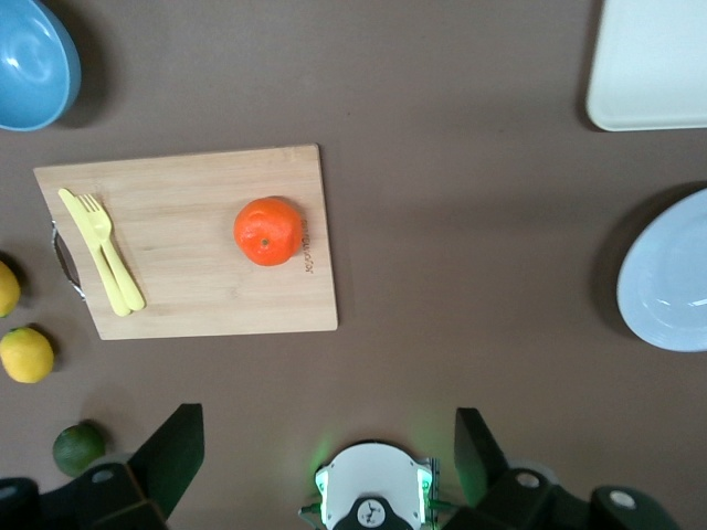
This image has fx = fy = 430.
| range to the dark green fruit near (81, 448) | 64.8 cm |
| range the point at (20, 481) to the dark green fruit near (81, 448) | 68.0 cm |
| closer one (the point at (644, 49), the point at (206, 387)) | The point at (644, 49) |
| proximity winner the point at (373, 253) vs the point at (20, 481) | The point at (20, 481) |
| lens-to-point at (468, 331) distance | 57.7 cm |
